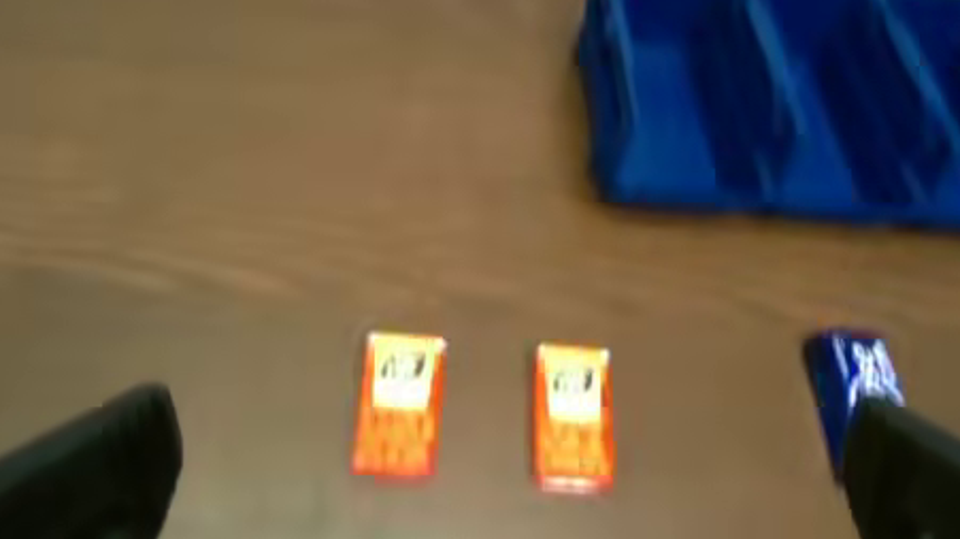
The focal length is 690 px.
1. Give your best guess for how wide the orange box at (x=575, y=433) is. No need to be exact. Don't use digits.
thirty-nine millimetres
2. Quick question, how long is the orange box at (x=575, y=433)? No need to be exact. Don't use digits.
sixty-six millimetres
